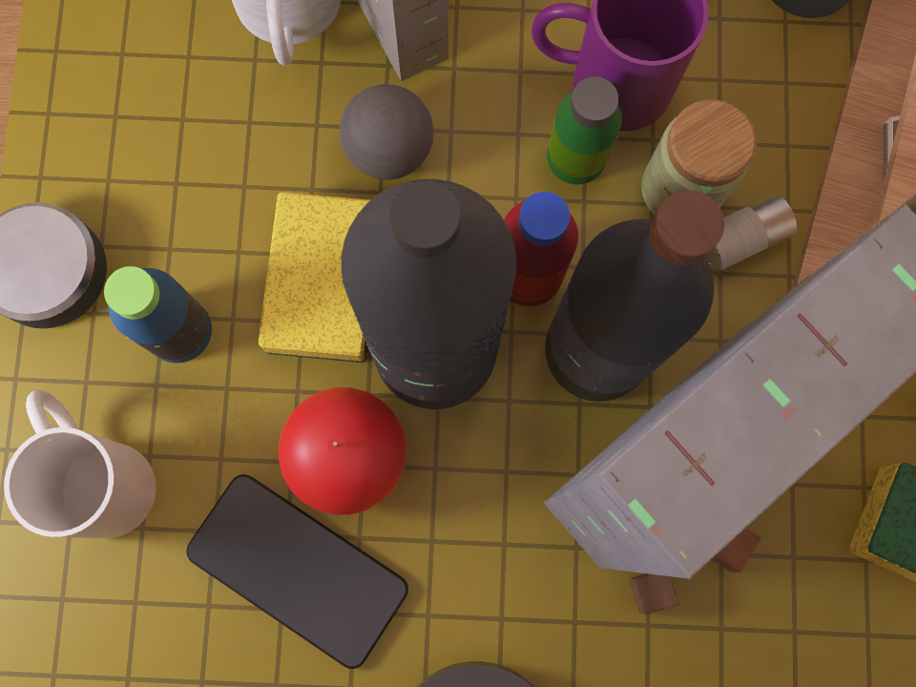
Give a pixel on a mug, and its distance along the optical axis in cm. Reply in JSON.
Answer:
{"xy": [75, 479], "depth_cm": 74.3}

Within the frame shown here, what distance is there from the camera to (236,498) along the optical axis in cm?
73.7

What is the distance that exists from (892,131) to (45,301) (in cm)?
60.8

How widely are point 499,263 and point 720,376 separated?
4.68 inches

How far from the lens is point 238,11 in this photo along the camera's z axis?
794 millimetres

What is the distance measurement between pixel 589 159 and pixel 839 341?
300 mm

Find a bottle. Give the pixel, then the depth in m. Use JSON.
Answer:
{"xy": [584, 131], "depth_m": 0.707}

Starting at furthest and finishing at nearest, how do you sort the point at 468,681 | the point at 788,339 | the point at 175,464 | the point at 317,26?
the point at 317,26 > the point at 175,464 > the point at 468,681 > the point at 788,339

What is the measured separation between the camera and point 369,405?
69.3 centimetres

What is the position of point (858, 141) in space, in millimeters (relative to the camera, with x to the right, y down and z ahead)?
(293, -148, 786)

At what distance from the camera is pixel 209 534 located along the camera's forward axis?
2.402ft

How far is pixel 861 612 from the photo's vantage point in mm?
733

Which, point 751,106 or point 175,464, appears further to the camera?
point 751,106

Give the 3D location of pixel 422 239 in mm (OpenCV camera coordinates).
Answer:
(-15, -44, 458)

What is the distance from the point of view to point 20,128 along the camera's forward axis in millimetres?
795

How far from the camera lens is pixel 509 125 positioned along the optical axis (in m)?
0.798

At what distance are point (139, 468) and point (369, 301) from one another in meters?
0.279

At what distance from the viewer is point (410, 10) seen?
0.709 m
